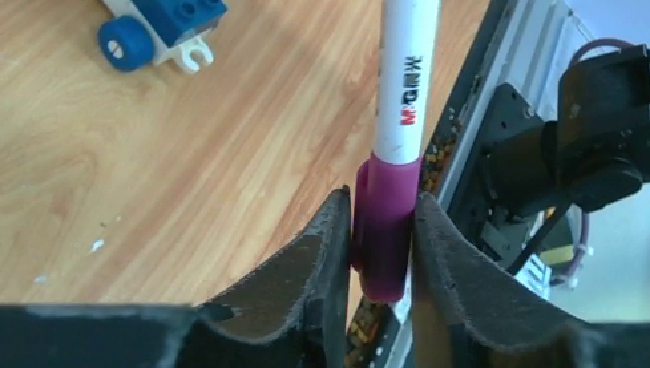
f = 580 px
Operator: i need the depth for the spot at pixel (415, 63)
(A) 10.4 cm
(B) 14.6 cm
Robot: (A) 10.4 cm
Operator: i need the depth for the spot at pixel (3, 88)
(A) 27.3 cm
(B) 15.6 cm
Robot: (A) 27.3 cm
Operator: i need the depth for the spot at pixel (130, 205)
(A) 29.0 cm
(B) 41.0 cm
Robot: (A) 29.0 cm
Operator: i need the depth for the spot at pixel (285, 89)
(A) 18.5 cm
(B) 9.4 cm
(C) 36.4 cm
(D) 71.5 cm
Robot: (C) 36.4 cm
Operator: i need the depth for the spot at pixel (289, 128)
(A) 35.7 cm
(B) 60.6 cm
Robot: (A) 35.7 cm
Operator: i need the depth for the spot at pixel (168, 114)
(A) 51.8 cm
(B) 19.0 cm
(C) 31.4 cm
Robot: (C) 31.4 cm
